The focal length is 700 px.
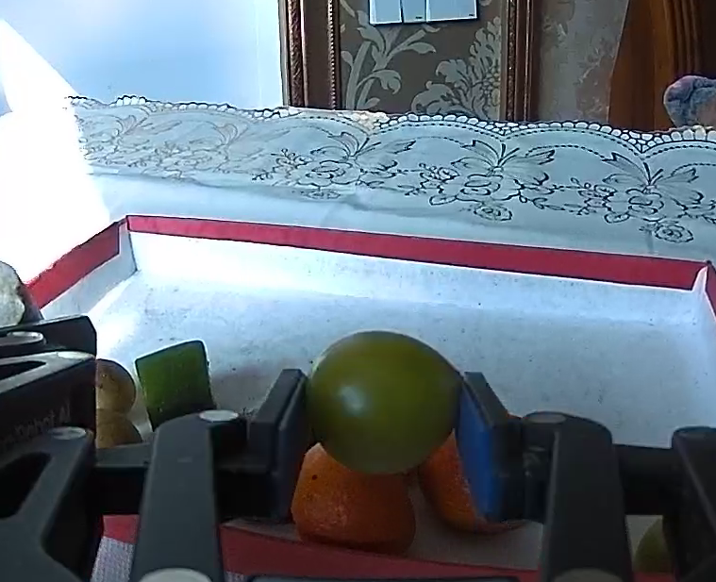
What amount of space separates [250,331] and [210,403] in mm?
74

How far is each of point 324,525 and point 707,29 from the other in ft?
3.97

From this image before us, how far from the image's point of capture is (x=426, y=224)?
43.9 centimetres

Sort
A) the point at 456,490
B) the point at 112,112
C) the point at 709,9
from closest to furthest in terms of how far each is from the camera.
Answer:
1. the point at 456,490
2. the point at 112,112
3. the point at 709,9

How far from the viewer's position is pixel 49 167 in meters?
0.56

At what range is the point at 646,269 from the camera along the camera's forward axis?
31.8cm

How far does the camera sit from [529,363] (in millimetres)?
304

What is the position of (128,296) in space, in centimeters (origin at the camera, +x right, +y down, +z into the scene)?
(-12.3, 0.5, 36.5)

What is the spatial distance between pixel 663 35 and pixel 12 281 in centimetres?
115.4

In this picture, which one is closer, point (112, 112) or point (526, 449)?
point (526, 449)

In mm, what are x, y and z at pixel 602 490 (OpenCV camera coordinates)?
(28, 24, 77)

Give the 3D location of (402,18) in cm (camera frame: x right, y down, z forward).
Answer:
(6.1, -38.1, 93.4)

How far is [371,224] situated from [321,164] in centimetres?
12.9

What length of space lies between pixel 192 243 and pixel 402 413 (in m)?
0.26

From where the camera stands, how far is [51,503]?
7.1 cm

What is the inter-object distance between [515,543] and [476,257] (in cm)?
16.0

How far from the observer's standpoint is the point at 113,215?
0.47 metres

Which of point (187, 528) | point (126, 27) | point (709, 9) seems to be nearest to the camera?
point (187, 528)

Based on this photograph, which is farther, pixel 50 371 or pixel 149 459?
pixel 50 371

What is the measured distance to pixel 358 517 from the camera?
191 mm

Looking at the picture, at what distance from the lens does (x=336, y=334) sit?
330 mm

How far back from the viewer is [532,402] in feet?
0.92
